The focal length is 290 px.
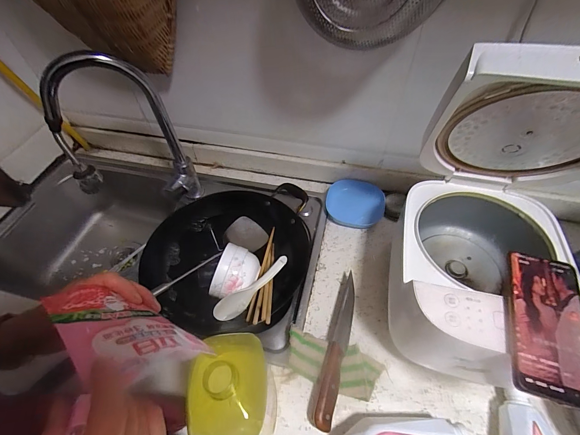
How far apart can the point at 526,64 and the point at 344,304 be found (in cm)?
42.6

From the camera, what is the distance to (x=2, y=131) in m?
0.649

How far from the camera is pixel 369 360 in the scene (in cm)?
49.3

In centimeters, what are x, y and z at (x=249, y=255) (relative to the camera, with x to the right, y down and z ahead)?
(-8.3, 7.7, 59.5)

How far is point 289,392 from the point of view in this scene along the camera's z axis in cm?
47.2

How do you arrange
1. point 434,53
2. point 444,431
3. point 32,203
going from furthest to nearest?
point 32,203
point 434,53
point 444,431

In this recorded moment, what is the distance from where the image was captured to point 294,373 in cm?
48.6

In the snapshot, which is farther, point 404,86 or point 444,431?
point 404,86

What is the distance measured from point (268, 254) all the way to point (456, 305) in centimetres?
38.2

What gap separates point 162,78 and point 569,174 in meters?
0.767

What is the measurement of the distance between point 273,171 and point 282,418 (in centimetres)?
52.7

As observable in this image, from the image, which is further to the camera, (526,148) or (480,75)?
(526,148)

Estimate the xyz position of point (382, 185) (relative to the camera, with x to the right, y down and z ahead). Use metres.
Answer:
(0.222, -0.076, 0.706)

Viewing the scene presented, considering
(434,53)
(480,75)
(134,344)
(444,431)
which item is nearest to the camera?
(134,344)

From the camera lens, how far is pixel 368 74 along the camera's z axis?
1.768ft

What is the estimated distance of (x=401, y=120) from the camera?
604mm

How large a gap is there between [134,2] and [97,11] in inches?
2.70

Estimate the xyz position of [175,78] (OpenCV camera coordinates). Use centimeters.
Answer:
(-25.9, -31.6, 66.5)

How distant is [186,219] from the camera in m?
0.686

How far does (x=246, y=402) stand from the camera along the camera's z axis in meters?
0.313

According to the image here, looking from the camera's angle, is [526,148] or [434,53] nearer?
[526,148]

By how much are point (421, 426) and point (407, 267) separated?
214 mm

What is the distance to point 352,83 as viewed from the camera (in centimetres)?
56.2
